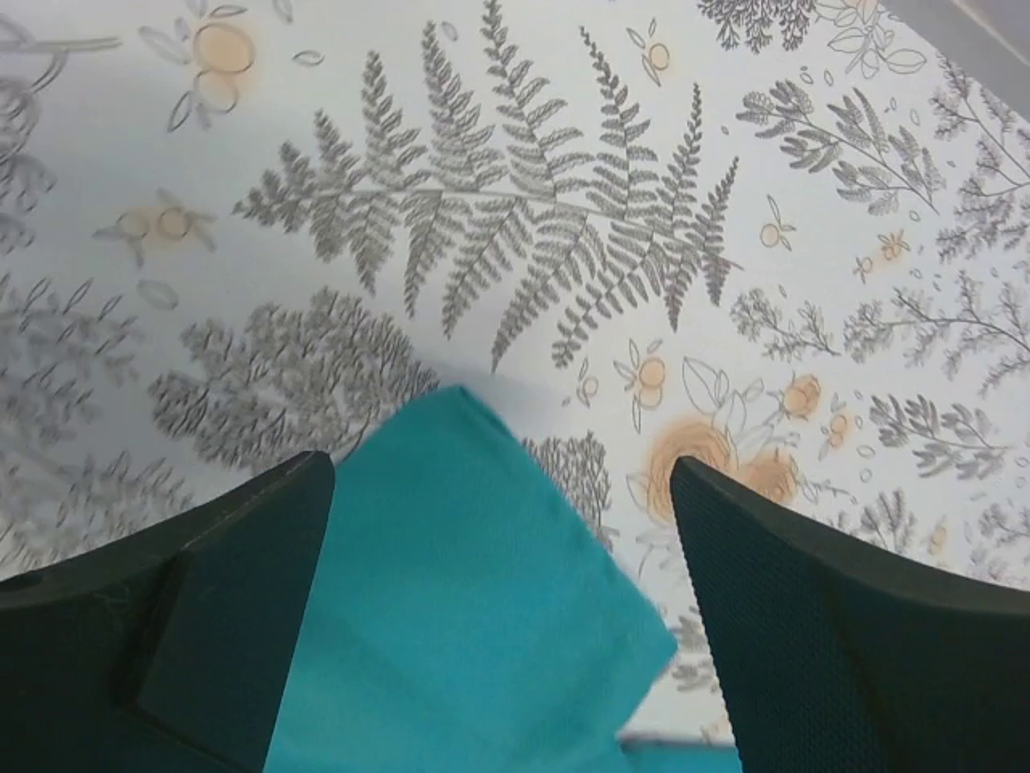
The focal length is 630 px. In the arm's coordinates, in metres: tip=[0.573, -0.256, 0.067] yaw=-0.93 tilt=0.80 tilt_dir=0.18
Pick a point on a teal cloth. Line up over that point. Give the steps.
Teal cloth: pixel (477, 640)
Going straight down, the gripper lands at: (437, 429)
Error right in the image ~ 0.013 m
Error up in the image ~ -0.073 m
Image right, in the arm's axes = (cos(yaw), sin(yaw)) = (cos(-0.93), sin(-0.93)) = (0.598, -0.802)
Image up, in the arm's axes = (-sin(yaw), cos(yaw)) = (0.802, 0.598)
Move = error right * image right + error up * image up = 0.013 * (0.598, -0.802) + (-0.073) * (0.802, 0.598) = (-0.051, -0.054) m
New position = tip + move = (0.573, -0.256) + (-0.051, -0.054) = (0.522, -0.310) m
Length of the move = sqrt((-0.051)**2 + (-0.054)**2) = 0.074 m
Lined up already (within 0.02 m)? 0.074 >= 0.02, so no
